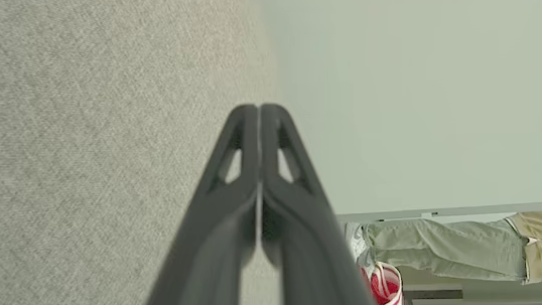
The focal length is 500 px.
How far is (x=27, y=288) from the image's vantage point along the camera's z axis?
16.1cm

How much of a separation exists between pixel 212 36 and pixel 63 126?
0.491 feet

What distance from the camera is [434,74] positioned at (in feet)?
2.532

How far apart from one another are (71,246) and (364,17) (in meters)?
0.643

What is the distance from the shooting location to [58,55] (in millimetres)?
167

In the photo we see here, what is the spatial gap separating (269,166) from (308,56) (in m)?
0.743

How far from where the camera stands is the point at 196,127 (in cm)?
26.3

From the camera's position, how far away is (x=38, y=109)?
0.525 feet

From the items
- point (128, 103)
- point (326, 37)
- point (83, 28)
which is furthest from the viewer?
point (326, 37)

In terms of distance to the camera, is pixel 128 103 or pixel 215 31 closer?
pixel 128 103

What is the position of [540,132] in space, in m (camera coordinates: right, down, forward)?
(0.426, -0.033, 0.801)

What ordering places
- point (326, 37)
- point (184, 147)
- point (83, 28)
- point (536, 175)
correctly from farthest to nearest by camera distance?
point (536, 175) → point (326, 37) → point (184, 147) → point (83, 28)

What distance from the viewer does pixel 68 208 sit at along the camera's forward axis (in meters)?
0.173

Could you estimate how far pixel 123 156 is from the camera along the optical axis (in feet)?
0.657

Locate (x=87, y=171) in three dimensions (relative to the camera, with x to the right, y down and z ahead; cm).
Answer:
(-6.9, 0.7, 18.1)

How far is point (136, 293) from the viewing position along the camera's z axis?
0.209 meters

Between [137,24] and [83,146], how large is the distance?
0.218 ft

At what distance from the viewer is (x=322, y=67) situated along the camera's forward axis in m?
0.808

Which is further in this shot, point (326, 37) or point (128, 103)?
point (326, 37)

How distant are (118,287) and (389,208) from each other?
2.830ft

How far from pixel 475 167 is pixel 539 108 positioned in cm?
17.0

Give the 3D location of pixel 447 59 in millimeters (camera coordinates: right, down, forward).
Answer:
(267, -141, 748)

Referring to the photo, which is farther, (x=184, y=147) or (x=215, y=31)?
(x=215, y=31)
